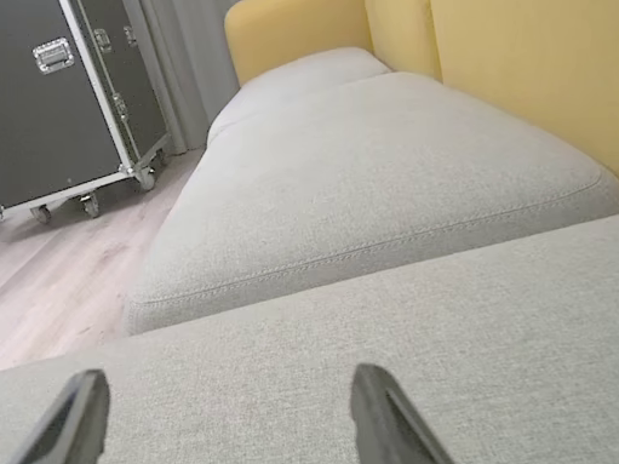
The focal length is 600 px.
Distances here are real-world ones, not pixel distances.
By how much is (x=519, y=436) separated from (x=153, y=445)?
17.6 centimetres

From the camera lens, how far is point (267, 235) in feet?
2.227

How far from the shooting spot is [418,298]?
1.301 feet

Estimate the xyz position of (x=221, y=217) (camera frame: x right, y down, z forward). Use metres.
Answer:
(-0.113, -0.019, 0.768)

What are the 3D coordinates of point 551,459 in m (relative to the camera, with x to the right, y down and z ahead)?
(0.095, 0.089, 0.236)

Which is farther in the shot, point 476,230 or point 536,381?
point 476,230

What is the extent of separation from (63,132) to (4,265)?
637 mm

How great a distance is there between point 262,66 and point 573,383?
270.0cm

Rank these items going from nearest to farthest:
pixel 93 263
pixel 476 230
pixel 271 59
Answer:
pixel 476 230 < pixel 93 263 < pixel 271 59

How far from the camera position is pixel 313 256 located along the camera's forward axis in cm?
63.5

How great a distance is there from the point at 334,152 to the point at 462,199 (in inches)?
10.72

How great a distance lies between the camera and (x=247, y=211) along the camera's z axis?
0.749 meters

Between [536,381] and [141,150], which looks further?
[141,150]

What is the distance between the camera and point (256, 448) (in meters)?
0.275

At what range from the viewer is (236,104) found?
2.053 metres

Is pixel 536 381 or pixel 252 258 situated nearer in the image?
pixel 536 381

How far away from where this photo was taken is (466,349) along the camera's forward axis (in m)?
0.321

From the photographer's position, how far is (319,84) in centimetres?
182.2

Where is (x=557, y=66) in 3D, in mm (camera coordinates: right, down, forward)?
(305, -201, 838)

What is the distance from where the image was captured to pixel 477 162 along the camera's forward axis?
0.709m

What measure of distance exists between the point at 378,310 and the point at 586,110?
0.504 m

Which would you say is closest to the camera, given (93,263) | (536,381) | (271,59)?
(536,381)

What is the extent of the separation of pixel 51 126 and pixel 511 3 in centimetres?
211.5
